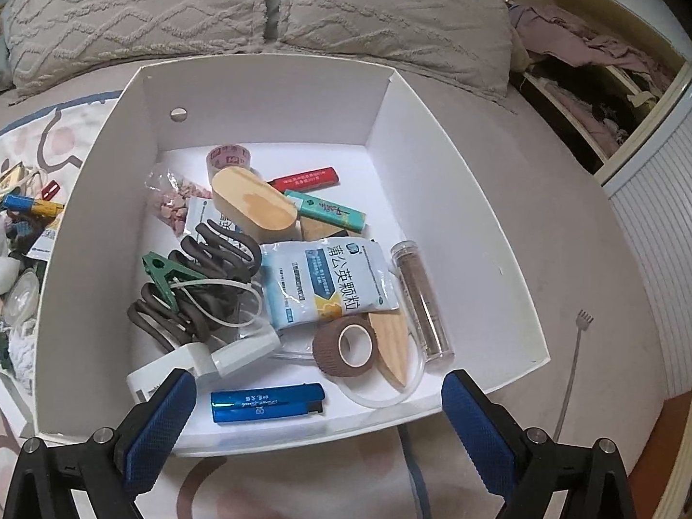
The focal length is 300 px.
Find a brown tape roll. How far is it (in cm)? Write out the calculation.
Position in the image: (346, 348)
Opposite edges: (312, 351), (377, 342)
Size in pixels = √((377 − 312)² + (351 − 342)²) = 66 px
True size ≈ 4.7 cm
Distance from the camera = focal length × true size ÷ size in pixels = 300 × 4.7 ÷ 66 = 21.4 cm
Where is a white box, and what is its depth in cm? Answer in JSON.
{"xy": [303, 113], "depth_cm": 28.7}
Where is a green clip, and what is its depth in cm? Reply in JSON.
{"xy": [163, 270], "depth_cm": 17.2}
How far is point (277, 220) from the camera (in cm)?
22.6
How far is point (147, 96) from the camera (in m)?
0.21
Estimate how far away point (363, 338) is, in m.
0.21
